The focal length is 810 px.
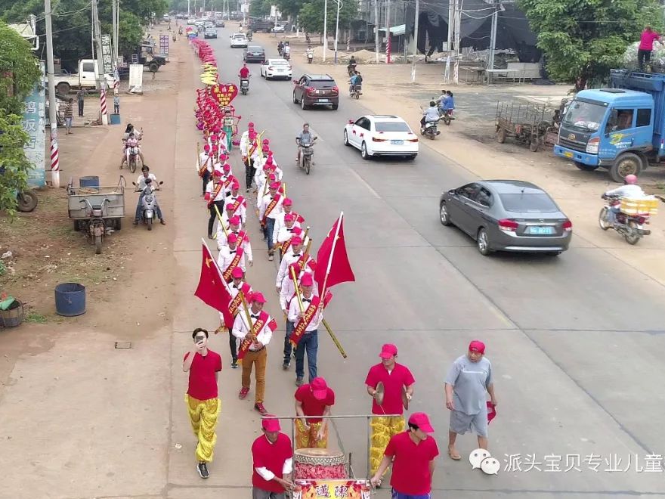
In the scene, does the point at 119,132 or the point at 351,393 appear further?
the point at 119,132

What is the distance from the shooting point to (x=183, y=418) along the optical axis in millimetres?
9745

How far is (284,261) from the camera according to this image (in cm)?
1156

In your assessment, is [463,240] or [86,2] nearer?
[463,240]

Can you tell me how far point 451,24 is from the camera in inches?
1966

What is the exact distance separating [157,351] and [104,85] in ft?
81.0

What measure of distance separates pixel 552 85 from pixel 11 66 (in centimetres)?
3812

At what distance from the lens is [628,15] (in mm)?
28503

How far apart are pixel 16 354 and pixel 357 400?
4.93 m

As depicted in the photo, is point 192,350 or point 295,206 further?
point 295,206

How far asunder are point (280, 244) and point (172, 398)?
364cm

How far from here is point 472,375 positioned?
8.42 meters

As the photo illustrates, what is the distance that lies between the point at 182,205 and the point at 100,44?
20.8 metres

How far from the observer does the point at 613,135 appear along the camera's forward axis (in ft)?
78.2

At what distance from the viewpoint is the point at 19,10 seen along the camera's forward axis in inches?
1817

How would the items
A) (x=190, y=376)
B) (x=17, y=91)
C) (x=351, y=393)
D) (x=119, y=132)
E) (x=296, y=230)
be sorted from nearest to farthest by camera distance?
(x=190, y=376), (x=351, y=393), (x=296, y=230), (x=17, y=91), (x=119, y=132)

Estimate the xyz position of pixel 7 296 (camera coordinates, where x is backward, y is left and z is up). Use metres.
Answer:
(-13.59, 5.47, -0.79)

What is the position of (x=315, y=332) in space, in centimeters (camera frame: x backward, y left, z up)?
(-1030, 22, -105)

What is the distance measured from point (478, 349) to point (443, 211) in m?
10.6

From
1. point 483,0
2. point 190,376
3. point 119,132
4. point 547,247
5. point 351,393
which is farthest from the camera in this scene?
point 483,0

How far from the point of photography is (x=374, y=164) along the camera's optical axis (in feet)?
85.1

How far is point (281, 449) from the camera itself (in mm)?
7112

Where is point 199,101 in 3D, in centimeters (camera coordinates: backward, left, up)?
(-3172, 519, 578)
